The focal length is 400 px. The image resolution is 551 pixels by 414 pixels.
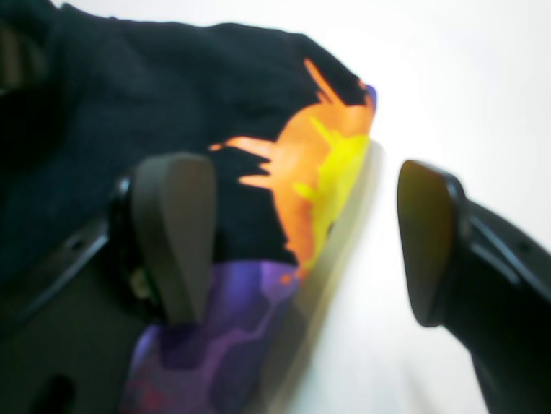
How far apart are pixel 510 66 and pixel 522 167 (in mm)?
71

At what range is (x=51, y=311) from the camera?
0.07 m

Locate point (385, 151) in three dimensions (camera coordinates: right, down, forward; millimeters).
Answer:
(55, -28, 195)

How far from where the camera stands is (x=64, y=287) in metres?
0.07

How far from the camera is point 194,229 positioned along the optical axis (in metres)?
0.10

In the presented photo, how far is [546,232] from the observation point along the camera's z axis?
15.2 cm

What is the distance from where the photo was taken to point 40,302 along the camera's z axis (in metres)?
0.07

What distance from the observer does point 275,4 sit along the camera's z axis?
279 mm

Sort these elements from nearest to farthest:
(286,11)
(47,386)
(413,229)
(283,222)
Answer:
(47,386)
(413,229)
(283,222)
(286,11)

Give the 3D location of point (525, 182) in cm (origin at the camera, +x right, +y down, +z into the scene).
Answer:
(11.0, -1.1, 16.6)

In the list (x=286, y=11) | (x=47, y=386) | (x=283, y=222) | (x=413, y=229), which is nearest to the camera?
(x=47, y=386)

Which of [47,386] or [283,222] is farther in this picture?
[283,222]

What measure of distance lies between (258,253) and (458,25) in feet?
0.66

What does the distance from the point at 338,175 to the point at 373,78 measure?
99 mm

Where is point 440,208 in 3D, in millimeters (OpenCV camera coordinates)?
(36, 0, 84)

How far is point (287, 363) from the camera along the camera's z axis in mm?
159

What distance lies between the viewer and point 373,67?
0.23 m

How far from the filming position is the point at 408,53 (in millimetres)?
228

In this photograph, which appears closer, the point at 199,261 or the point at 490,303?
the point at 490,303

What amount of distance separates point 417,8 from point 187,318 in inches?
9.65

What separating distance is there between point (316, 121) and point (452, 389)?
11.2 centimetres

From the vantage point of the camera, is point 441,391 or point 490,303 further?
point 441,391

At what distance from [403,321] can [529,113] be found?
0.12 meters
